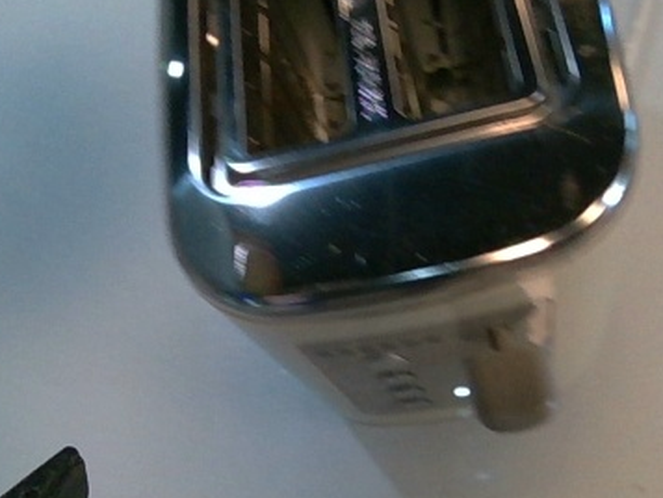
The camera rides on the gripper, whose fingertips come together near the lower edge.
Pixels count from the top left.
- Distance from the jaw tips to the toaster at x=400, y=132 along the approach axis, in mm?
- Close to 154 mm.
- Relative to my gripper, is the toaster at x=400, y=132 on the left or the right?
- Right, judging by the image.
